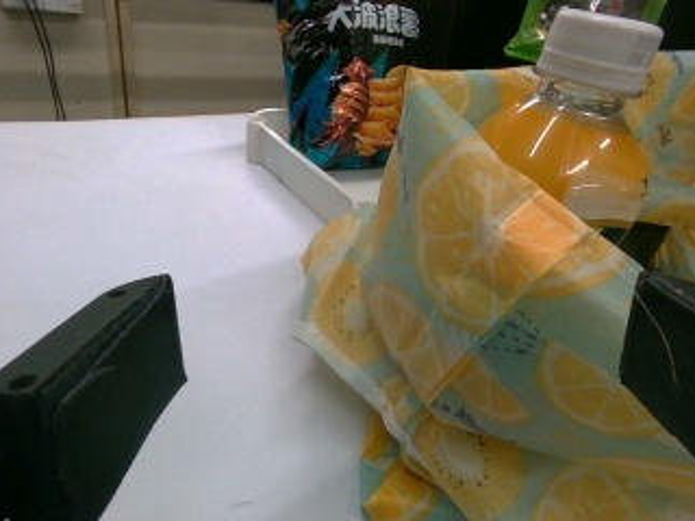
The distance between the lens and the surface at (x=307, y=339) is 19.3 centimetres.
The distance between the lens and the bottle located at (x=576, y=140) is 13.9 centimetres.
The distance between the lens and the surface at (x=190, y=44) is 120.8 centimetres.
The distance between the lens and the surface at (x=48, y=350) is 6.4 centimetres.
